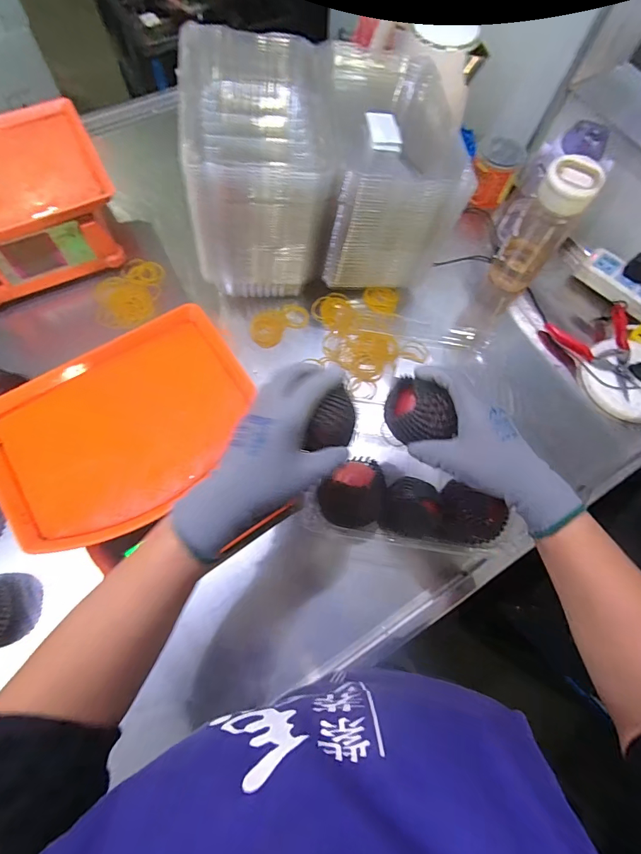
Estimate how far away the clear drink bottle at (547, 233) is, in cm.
60.1
